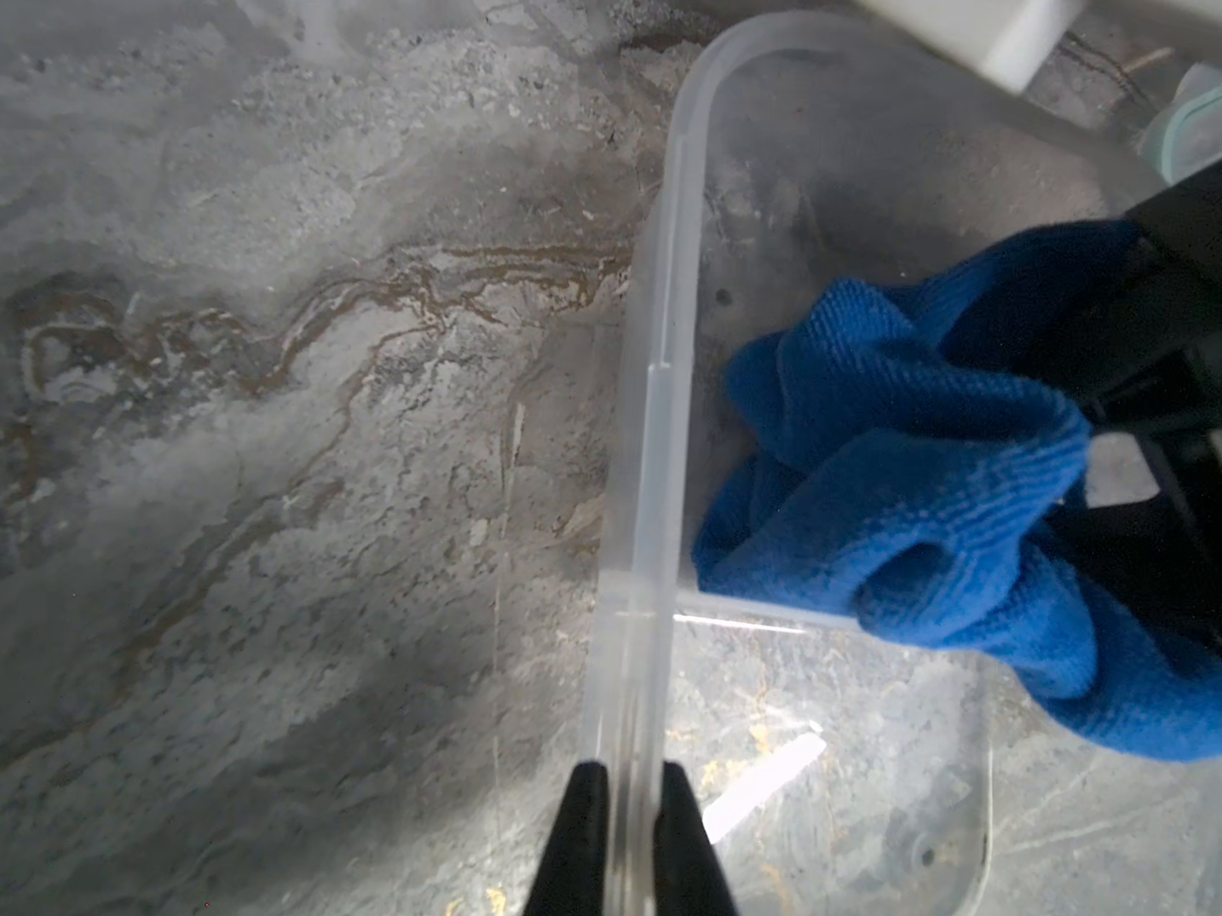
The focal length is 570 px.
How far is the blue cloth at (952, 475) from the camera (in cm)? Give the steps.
Physical span ≈ 8.6 cm
Opposite edges: (854, 281), (1087, 738)
Span in pixels = √((1087 − 854)² + (738 − 281)²) = 513 px
Depth = focal length × physical span ÷ span in pixels = 570 × 8.6 ÷ 513 = 9.6 cm
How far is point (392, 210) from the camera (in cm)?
13.6
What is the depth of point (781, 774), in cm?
15.0
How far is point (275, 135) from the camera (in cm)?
13.0
